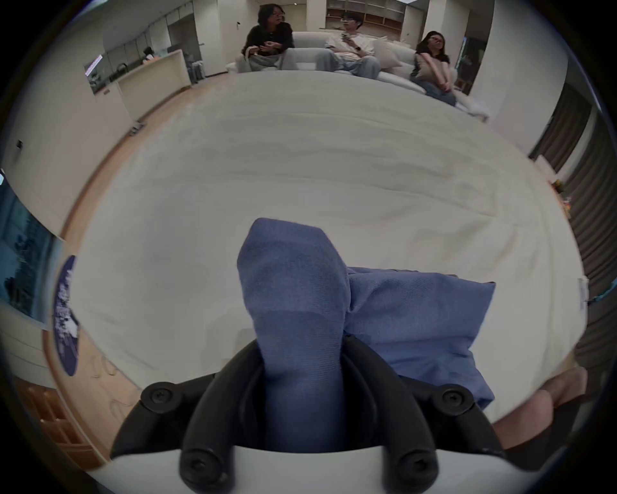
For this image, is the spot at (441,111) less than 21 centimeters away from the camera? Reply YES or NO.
NO.
